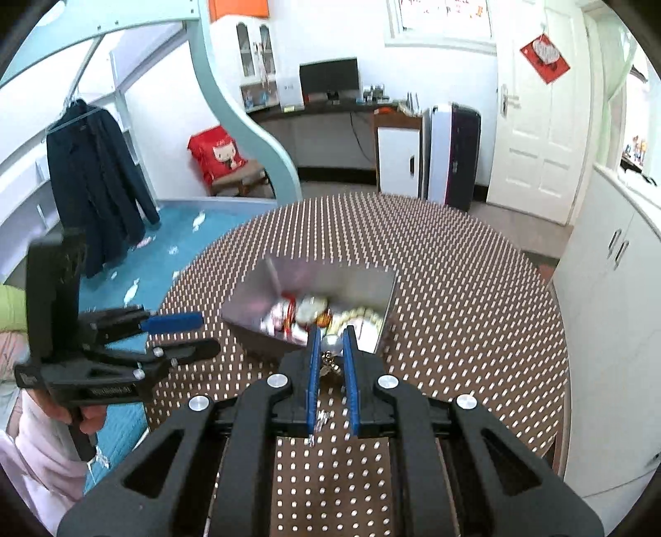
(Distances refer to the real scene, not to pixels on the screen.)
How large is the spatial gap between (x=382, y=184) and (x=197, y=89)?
159.5 cm

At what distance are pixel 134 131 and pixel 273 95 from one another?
4.314 ft

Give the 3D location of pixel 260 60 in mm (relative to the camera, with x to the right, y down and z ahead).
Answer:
(-605, -1808, 1588)

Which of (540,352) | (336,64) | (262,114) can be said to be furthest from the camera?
(262,114)

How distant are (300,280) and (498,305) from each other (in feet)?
0.784

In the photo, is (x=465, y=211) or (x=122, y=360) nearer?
(x=122, y=360)

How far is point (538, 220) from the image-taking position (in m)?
1.587

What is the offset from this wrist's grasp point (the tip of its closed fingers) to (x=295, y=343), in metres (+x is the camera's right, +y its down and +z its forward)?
(-0.028, 0.019, 0.057)

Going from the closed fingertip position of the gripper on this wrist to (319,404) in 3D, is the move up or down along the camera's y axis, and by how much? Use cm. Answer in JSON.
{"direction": "down", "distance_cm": 8.8}

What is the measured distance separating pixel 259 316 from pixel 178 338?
0.120 metres

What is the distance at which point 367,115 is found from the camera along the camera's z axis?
6.185ft

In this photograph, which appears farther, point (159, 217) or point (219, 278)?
point (159, 217)

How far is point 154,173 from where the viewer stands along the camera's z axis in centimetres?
133.2

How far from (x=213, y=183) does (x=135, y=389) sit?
6.148 feet

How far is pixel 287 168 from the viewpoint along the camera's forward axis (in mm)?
817

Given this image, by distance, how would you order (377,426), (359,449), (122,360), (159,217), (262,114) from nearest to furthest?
(377,426)
(122,360)
(359,449)
(159,217)
(262,114)

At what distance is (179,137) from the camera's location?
141.5cm

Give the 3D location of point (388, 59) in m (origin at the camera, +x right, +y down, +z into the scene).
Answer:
(0.451, -1.645, 1.455)

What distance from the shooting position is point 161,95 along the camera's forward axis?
3.693ft

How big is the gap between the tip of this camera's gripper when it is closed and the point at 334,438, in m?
0.120

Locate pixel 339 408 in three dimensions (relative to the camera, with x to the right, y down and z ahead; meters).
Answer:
(0.008, 0.124, 0.203)

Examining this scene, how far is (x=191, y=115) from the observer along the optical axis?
56.68 inches

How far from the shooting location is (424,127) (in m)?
1.361

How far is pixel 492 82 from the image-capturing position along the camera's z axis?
122.2 centimetres

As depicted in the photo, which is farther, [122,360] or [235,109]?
[235,109]

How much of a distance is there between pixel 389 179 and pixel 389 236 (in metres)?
1.348

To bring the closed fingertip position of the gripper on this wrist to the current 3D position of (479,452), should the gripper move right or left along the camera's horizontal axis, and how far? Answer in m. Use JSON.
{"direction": "right", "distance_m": 0.037}
